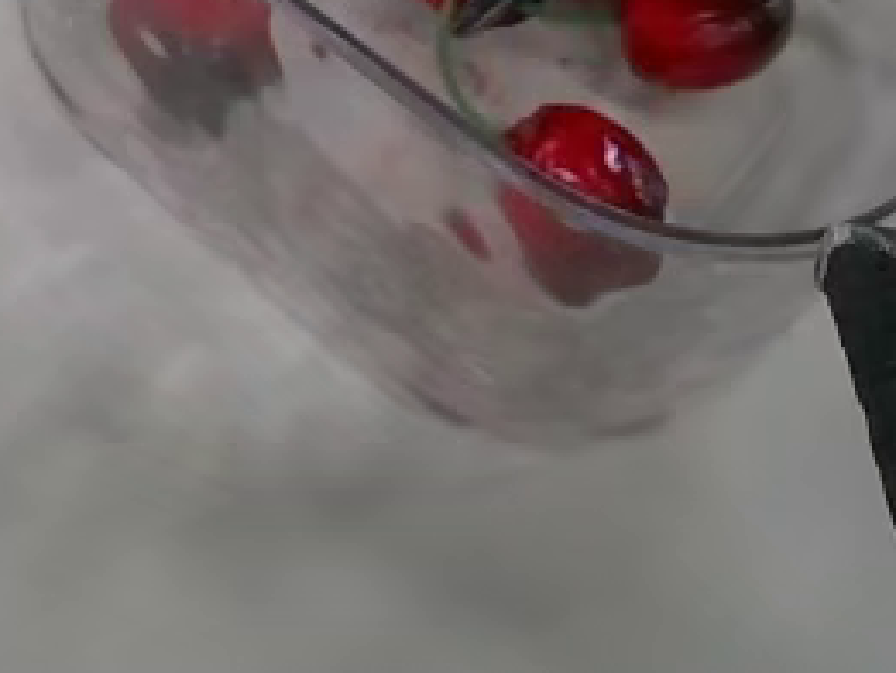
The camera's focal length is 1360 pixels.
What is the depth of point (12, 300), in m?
0.227
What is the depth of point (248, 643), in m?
0.197
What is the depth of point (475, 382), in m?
0.227
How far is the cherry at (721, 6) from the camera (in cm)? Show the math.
Actual size ~ 3.1 cm
Opposite edges: (619, 6), (791, 6)
Apparent size = 791 - 619 = 172 px
Depth = focal length * actual size / apparent size = 1360 * 3.1 / 172 = 24.5 cm
